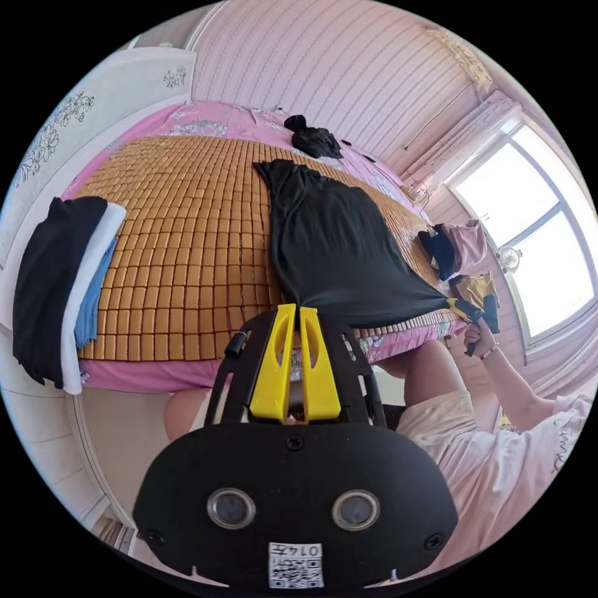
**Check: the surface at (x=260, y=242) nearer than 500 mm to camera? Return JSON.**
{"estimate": true}

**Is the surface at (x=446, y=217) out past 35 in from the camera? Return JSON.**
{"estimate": true}

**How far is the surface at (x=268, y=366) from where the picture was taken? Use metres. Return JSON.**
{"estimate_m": 0.077}

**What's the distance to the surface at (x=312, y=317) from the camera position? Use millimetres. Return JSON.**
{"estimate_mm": 111}

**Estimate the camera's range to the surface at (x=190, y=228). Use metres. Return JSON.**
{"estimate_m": 0.269}

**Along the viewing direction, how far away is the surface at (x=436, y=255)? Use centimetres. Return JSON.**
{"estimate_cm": 65.2}

